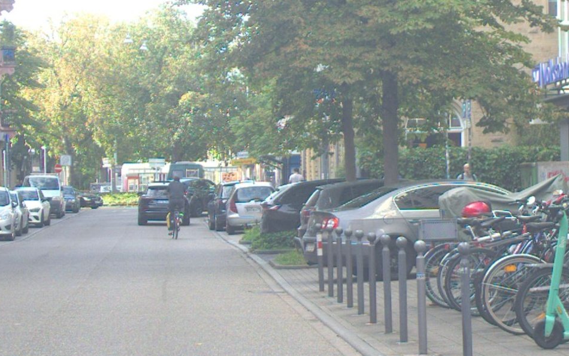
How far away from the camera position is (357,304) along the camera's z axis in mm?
24692

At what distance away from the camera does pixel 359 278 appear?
25788 millimetres

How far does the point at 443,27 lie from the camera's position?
1390 inches

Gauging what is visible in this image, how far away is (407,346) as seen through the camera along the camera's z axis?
60.2 feet

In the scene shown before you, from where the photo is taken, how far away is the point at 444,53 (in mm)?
34446

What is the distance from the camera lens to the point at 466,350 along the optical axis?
17.2 m

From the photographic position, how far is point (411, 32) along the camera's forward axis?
35.5m

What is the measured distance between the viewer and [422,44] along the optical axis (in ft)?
114

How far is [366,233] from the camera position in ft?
99.9
